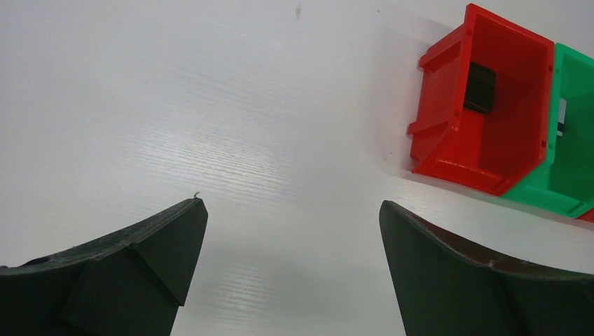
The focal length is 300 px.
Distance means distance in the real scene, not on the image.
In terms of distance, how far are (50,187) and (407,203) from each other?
1.174 ft

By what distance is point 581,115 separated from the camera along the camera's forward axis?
0.399 meters

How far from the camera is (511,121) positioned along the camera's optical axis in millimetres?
355

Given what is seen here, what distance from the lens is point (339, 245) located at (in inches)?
12.94

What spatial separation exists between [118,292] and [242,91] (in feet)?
0.869

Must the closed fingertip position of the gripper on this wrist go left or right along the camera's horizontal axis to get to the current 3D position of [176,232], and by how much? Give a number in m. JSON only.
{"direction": "left", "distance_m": 0.043}

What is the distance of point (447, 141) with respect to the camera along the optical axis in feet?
0.979

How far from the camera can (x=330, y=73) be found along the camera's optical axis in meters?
0.347

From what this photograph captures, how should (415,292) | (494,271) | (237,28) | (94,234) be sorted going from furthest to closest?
(237,28)
(94,234)
(415,292)
(494,271)

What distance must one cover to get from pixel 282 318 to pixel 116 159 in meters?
0.222

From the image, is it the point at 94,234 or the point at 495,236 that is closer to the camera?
the point at 94,234

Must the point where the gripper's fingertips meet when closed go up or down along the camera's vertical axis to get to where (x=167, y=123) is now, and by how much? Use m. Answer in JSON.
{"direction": "up", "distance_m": 0.063}

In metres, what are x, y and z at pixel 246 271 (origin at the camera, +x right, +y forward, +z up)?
(-0.054, 0.301, -0.099)

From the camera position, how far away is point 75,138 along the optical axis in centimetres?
27.3

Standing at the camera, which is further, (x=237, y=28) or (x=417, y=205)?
(x=417, y=205)

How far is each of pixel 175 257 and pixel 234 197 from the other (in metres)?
0.190

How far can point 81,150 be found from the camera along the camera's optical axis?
273mm

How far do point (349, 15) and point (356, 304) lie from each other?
0.333m

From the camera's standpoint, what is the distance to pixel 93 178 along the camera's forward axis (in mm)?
273

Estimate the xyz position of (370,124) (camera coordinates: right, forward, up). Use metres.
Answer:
(0.081, 0.354, 0.055)

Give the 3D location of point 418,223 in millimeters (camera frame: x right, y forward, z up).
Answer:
(41, 105, -18)

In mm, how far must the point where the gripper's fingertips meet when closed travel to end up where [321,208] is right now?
181

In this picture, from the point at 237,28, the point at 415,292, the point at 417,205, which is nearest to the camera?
the point at 415,292

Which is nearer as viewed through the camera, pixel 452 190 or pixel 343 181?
pixel 343 181

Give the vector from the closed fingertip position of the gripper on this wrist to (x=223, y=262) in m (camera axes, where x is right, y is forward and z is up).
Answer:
(-0.071, 0.147, -0.073)

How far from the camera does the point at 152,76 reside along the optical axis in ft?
0.969

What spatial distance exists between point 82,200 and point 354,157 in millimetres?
270
